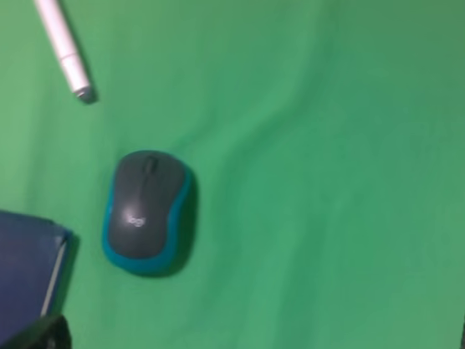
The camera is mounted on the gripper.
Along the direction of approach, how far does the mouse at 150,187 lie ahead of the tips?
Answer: 26.1 centimeters or so.
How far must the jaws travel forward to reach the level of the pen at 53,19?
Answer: Close to 37.7 centimeters.
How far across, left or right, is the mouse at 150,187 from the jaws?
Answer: It comes to 7.1 centimeters left.
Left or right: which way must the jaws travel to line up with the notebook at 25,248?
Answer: Going by the photo, left.
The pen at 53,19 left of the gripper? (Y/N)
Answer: Y
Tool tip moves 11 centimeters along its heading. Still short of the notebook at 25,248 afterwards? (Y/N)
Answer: Y
